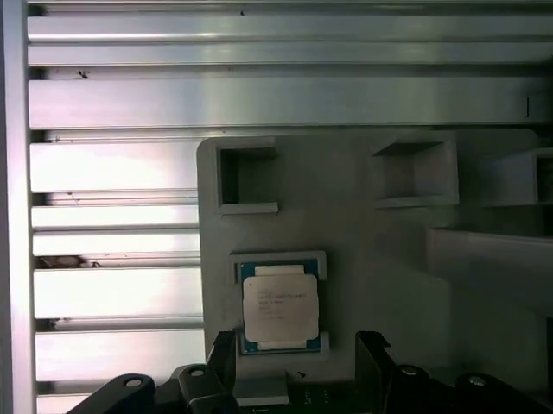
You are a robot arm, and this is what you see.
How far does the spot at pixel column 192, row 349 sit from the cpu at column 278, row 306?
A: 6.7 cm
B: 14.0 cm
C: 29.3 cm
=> A
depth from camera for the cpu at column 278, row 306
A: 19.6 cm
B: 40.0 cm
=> A
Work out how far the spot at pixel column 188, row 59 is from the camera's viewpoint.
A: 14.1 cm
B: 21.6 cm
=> B
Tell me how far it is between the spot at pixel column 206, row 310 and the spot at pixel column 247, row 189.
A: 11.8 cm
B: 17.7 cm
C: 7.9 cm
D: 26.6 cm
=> C
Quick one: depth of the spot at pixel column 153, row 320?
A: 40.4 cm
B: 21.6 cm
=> B
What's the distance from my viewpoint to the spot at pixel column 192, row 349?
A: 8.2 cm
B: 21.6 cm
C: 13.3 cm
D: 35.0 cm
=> B
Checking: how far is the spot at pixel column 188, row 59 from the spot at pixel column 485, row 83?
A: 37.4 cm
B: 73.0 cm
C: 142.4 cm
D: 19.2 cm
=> D
